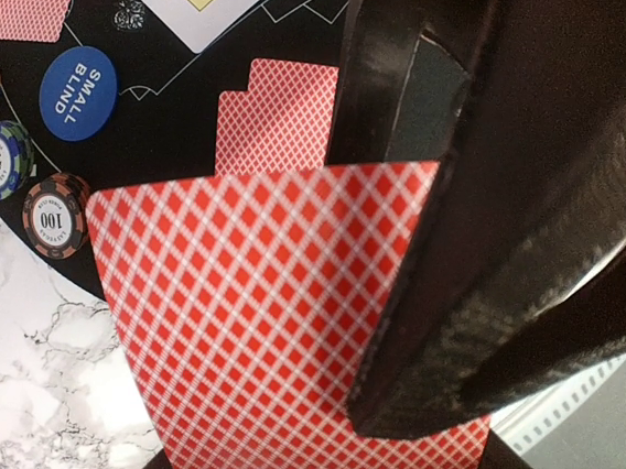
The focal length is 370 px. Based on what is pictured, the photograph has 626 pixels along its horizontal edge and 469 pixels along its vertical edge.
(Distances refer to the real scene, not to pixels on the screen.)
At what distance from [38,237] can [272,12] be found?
16.1 centimetres

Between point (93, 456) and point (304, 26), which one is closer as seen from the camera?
point (304, 26)

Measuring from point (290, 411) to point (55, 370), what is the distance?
232mm

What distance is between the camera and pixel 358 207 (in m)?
0.051

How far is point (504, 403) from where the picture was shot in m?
0.046

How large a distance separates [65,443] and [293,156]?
11.12 inches

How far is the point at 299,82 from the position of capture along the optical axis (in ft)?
0.533

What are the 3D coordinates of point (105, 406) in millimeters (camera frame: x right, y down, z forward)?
(-144, 118, 211)

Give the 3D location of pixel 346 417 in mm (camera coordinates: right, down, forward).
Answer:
(6, 32, 59)

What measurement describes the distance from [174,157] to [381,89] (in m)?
0.127

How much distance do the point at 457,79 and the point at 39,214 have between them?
222mm

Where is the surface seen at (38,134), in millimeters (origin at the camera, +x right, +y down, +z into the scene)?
(-149, -53, 159)

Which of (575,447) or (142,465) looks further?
(575,447)

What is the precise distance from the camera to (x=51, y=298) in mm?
187

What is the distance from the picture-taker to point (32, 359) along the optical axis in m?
0.199

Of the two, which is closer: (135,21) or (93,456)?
(135,21)

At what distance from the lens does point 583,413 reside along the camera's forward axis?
248mm

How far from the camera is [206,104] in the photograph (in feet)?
0.533

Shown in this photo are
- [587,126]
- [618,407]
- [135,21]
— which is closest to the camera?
[587,126]

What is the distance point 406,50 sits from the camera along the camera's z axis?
66 mm

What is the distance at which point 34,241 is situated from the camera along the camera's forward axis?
0.157 meters

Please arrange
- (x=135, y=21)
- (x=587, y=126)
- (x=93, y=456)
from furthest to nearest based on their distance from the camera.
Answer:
(x=93, y=456) → (x=135, y=21) → (x=587, y=126)

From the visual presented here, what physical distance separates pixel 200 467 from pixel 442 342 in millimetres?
59
